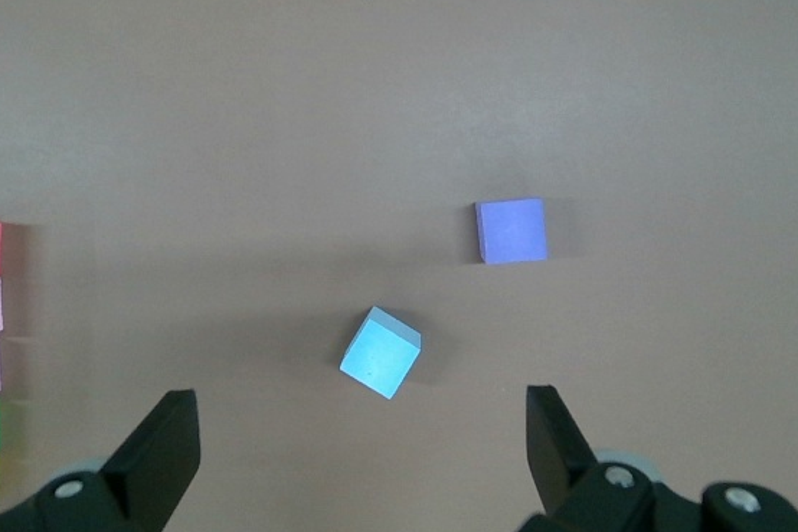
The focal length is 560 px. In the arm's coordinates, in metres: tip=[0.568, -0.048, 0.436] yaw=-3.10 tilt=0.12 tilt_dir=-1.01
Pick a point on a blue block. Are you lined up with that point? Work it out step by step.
Blue block: pixel (382, 353)
Spot straight below the gripper: (409, 243)
Error right in the image ~ -0.026 m
Error up in the image ~ -0.102 m
Image right, in the arm's axes = (cos(yaw), sin(yaw)) = (cos(-3.10), sin(-3.10)) = (-0.999, -0.042)
Image up, in the arm's axes = (-sin(yaw), cos(yaw)) = (0.042, -0.999)
Move = error right * image right + error up * image up = -0.026 * (-0.999, -0.042) + (-0.102) * (0.042, -0.999) = (0.022, 0.103) m
New position = tip + move = (0.568, -0.048) + (0.022, 0.103) = (0.590, 0.055) m
Distance to move = sqrt(0.022**2 + 0.103**2) = 0.105 m
Lined up (within 0.02 m)? 0.105 >= 0.02, so no
